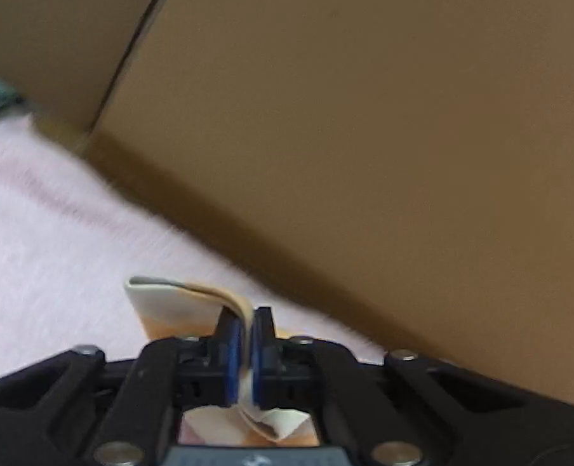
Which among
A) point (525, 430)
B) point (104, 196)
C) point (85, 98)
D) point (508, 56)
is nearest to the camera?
point (525, 430)

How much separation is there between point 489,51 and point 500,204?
3.90 inches

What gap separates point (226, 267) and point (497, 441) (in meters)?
0.261

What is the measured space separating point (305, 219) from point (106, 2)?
0.195 metres

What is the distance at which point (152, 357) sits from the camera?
0.089m

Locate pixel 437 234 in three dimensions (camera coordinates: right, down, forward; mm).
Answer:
(99, 2, 302)

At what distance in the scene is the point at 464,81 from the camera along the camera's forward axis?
0.799 ft

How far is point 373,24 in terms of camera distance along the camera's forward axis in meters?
0.234

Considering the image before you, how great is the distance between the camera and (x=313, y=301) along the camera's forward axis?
349 mm

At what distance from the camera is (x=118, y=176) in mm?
311

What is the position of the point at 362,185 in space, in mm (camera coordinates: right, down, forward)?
(47, -29, 290)

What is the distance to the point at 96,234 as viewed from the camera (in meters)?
0.255

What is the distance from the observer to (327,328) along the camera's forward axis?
1.056 ft

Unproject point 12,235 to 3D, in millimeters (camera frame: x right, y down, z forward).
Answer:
(-144, 3, 221)

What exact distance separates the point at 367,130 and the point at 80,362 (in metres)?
0.223

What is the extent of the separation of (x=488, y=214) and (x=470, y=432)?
9.97 inches

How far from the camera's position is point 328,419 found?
7.8cm

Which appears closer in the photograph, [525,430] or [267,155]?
[525,430]

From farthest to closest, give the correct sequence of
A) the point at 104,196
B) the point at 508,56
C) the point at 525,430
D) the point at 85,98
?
the point at 85,98 > the point at 104,196 > the point at 508,56 > the point at 525,430

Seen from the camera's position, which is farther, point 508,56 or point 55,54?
point 55,54

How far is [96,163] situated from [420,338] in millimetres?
275

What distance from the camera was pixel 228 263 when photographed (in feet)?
1.032

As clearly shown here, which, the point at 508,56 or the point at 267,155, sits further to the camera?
the point at 267,155
